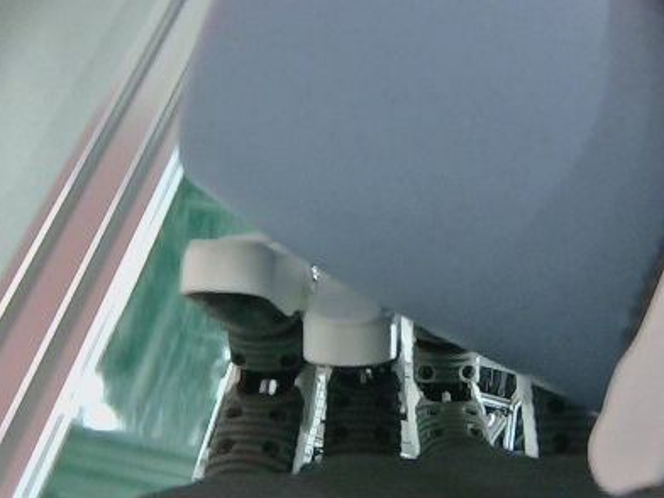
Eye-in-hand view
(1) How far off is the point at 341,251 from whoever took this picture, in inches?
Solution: Around 4 inches.
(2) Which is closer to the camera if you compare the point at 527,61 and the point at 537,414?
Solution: The point at 527,61 is the nearer one.
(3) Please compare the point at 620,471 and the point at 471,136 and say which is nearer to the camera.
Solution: The point at 620,471, it seems.
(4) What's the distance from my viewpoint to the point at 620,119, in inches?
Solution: About 4 inches.
